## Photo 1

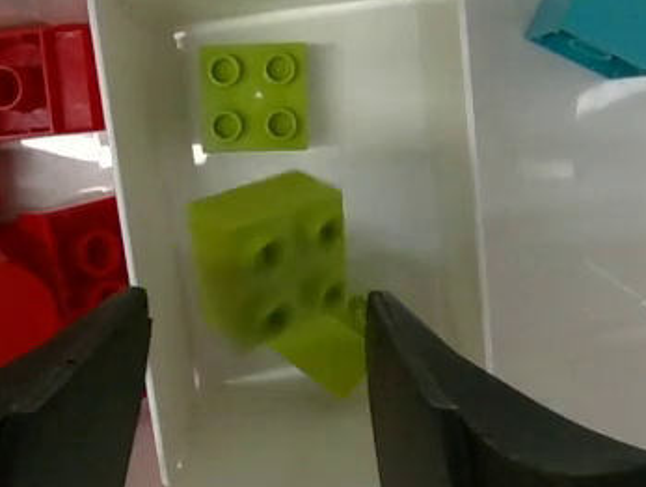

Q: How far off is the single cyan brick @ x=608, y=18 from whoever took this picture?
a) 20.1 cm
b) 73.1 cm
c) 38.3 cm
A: a
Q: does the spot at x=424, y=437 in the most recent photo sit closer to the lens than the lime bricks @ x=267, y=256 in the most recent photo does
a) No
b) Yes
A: b
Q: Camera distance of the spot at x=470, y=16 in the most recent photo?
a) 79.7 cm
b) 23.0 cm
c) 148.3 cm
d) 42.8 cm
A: b
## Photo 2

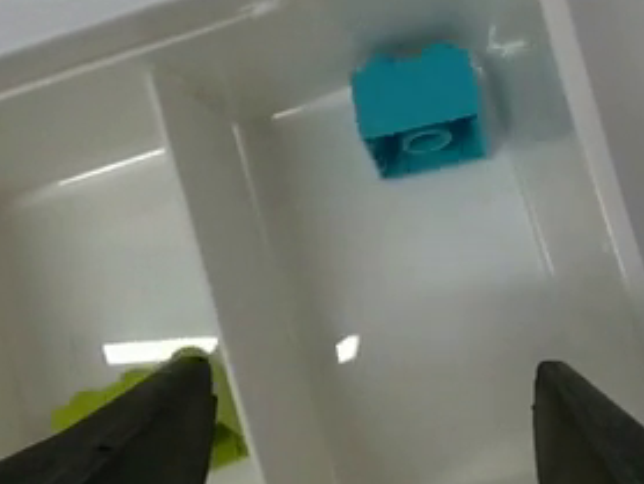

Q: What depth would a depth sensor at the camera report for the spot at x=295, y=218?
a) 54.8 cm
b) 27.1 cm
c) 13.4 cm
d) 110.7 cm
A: b
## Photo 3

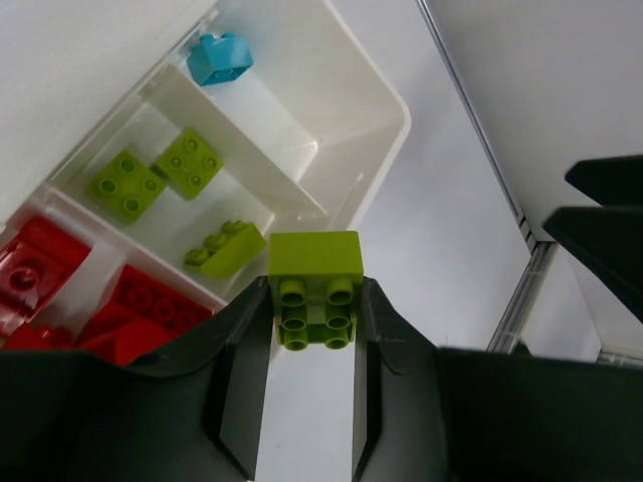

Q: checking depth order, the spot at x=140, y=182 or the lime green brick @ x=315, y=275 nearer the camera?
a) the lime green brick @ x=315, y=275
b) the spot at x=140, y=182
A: a
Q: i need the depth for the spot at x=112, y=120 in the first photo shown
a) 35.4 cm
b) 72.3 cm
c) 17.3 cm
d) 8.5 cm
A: c
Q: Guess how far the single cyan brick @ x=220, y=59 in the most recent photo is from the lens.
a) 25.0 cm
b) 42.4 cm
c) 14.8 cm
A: a
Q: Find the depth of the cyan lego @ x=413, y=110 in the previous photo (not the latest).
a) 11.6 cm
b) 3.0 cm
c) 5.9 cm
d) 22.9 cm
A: d
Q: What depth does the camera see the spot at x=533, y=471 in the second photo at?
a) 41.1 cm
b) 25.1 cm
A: b
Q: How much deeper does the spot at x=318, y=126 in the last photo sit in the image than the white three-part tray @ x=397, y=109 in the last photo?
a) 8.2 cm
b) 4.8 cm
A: b
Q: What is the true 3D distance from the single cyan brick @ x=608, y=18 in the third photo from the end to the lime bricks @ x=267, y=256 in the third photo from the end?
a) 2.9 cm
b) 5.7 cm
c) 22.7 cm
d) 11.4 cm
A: d
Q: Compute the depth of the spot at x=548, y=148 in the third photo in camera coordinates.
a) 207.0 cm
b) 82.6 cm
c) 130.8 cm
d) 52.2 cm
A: d
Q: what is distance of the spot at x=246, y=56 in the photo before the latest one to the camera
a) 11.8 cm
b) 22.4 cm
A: b
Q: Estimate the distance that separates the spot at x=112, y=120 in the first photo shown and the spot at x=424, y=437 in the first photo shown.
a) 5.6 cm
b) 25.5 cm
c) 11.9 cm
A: c
